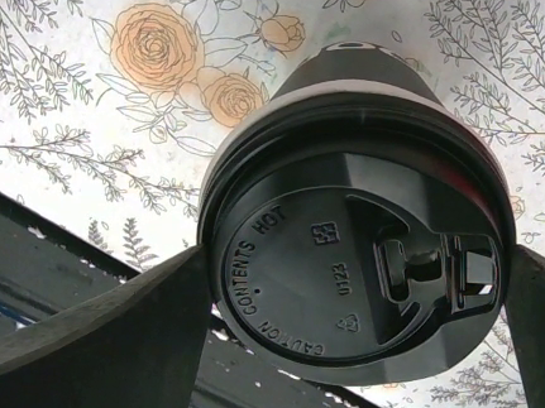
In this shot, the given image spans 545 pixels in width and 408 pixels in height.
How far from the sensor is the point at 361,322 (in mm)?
149

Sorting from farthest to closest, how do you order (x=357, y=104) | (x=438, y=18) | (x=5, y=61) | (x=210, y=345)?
(x=210, y=345) → (x=5, y=61) → (x=438, y=18) → (x=357, y=104)

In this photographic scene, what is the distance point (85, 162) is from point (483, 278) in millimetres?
212

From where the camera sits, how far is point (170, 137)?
0.273 metres

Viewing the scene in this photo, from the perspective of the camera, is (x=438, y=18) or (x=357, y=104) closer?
(x=357, y=104)

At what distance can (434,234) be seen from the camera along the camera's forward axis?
0.432 ft

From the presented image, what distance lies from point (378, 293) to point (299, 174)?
0.040 m

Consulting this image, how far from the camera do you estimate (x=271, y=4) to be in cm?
23.5

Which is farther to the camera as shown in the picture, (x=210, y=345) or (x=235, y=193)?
(x=210, y=345)

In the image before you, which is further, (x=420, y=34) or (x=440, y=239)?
(x=420, y=34)

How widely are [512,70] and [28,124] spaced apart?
229 mm

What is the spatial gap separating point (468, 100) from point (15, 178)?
0.227 meters

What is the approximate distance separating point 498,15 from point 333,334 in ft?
0.522

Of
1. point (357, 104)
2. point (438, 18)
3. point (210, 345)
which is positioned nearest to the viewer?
point (357, 104)

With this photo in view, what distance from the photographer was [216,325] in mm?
330

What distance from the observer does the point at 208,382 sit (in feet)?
1.156

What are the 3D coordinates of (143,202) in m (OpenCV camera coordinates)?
(-0.064, -0.001, 0.293)

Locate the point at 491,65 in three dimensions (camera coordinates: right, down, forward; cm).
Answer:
(9.9, -6.3, 23.3)

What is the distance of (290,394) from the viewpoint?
0.350 m

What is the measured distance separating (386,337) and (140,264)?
19.2 cm

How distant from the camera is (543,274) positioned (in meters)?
0.111

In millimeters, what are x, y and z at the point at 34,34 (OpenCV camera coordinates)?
(-103, -75, 257)

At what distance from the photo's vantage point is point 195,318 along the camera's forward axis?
5.43 inches
